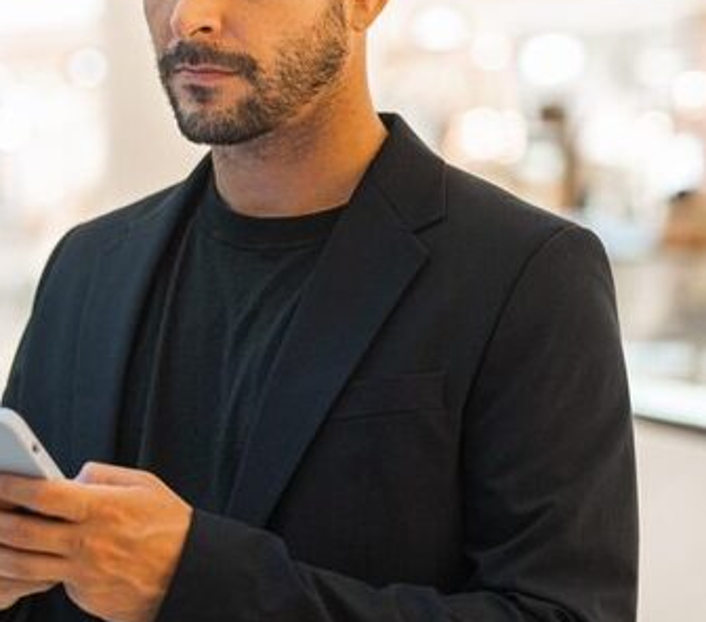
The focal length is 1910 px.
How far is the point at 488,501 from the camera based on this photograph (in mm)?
1668

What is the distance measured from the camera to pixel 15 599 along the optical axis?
1713mm

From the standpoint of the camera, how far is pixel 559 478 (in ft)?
5.38

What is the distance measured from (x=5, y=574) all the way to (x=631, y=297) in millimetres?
12648

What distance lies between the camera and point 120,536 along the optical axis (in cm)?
152

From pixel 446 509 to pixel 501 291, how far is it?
0.20m

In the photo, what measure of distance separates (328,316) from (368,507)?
0.17 meters

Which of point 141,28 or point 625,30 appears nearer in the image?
point 141,28

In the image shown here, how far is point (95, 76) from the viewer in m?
27.2

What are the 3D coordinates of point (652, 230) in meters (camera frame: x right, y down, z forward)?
(3.21, -0.87, 20.41)

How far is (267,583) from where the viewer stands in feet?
5.11

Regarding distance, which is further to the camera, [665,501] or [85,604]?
[665,501]

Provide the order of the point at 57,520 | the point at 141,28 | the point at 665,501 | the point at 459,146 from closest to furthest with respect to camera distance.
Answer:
the point at 57,520, the point at 665,501, the point at 141,28, the point at 459,146

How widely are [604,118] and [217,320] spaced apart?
23569 millimetres

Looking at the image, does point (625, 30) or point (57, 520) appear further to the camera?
point (625, 30)

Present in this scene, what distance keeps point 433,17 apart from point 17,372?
1826cm

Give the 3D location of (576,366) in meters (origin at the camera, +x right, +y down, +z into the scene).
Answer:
(0.20, 0.05, 1.67)

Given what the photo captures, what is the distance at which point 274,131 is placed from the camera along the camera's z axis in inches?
68.4

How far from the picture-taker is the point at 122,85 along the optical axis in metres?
13.8

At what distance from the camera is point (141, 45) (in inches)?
539

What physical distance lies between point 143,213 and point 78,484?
501 mm

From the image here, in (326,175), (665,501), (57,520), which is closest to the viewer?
(57,520)

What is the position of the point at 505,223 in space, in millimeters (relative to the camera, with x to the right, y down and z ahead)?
(140, -80, 1746)
